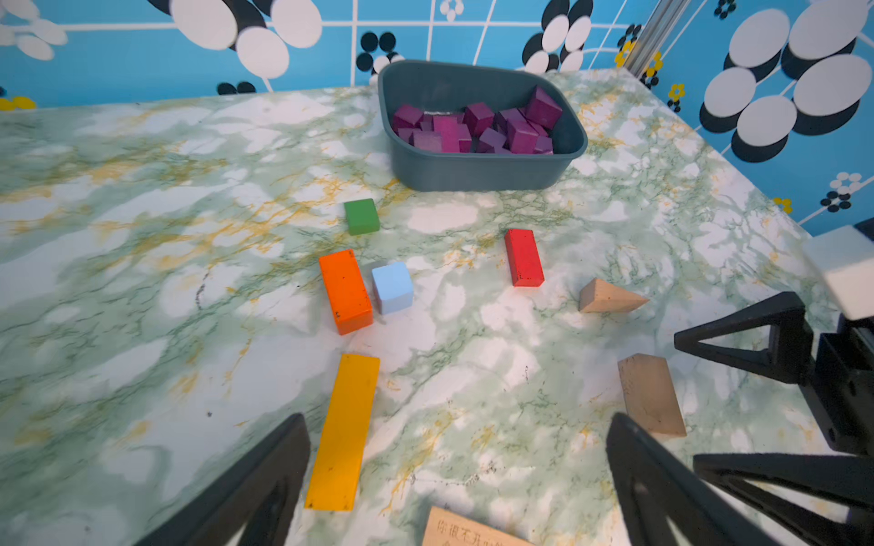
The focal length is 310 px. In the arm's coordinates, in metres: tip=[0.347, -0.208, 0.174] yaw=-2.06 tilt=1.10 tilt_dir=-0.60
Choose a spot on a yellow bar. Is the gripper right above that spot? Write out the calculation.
Yellow bar: at (343, 430)
Going straight down, the gripper lands at: (406, 462)
Gap right in the picture ~ -0.046 m
Gap up in the picture ~ 0.016 m
Picture right, in the arm's axes = (cos(yaw), sin(yaw)) = (cos(-2.06), sin(-2.06)) = (-0.470, -0.883)
Picture up, in the arm's axes = (-sin(yaw), cos(yaw)) = (0.883, -0.470)
Move = gap right * picture right + gap up * picture up = -0.046 * (-0.470, -0.883) + 0.016 * (0.883, -0.470) = (0.036, 0.033) m
Target = tip + move = (0.347, -0.208) + (0.036, 0.033) = (0.383, -0.175) m
Distance to move = sqrt(0.036**2 + 0.033**2) = 0.049 m
Lined up (within 0.02 m)? 0.049 >= 0.02, so no
